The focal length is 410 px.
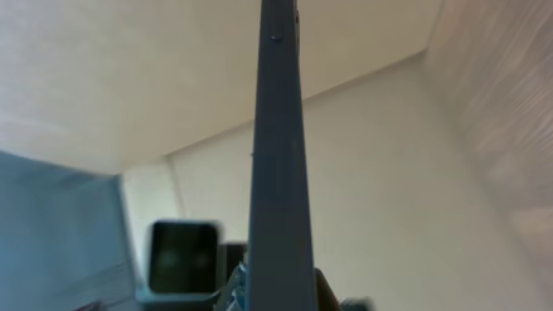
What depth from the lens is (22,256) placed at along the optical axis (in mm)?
2110

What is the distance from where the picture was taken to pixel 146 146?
82.2cm

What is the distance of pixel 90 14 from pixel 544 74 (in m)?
0.54

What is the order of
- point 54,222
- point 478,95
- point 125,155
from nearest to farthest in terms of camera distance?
1. point 478,95
2. point 125,155
3. point 54,222

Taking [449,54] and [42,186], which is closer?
[449,54]

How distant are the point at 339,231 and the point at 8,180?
2.03 m

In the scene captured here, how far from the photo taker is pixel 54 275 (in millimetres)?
2203

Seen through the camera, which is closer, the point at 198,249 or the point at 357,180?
the point at 198,249

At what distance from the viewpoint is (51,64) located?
493 millimetres

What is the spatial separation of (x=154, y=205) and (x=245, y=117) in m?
0.29

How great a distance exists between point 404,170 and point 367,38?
0.31 metres

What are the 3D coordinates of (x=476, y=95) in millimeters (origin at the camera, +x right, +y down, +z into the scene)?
(352, -106, 701)

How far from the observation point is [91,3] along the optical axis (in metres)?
0.42

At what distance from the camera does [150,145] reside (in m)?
0.82

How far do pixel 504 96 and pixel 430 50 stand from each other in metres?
0.25

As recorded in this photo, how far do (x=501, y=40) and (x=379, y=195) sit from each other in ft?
1.36

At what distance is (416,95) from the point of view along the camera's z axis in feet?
2.91

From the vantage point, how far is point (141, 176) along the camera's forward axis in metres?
0.93

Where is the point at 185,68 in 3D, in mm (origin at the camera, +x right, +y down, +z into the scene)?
(-132, -128, 599)

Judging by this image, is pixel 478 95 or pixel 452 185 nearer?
pixel 478 95

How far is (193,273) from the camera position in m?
0.23

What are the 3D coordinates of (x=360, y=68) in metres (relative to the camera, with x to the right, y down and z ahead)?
(0.172, -0.177, 0.819)

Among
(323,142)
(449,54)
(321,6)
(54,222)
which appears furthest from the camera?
(54,222)
